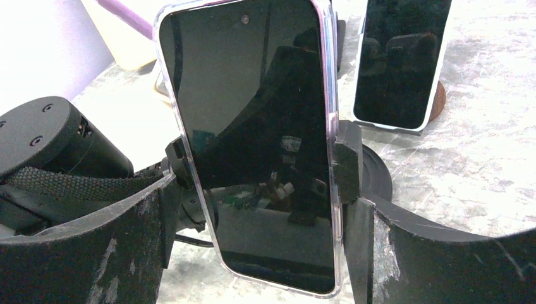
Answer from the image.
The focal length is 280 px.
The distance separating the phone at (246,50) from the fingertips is 72 mm.
